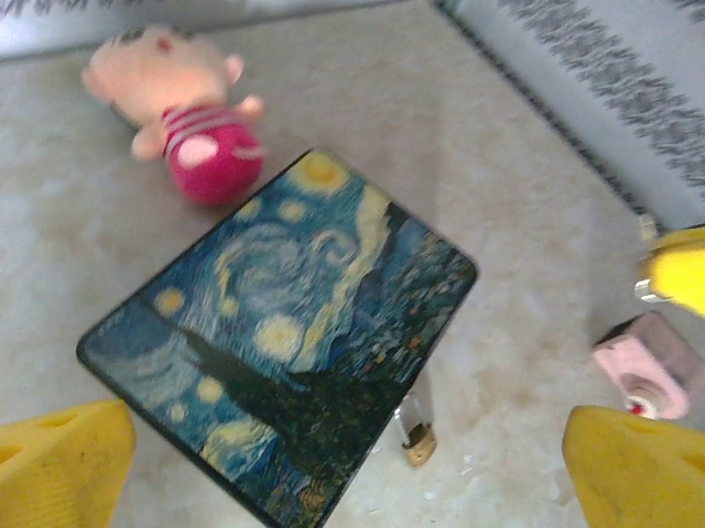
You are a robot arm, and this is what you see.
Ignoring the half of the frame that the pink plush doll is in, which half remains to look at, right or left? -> Right
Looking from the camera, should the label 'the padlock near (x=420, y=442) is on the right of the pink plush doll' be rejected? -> No
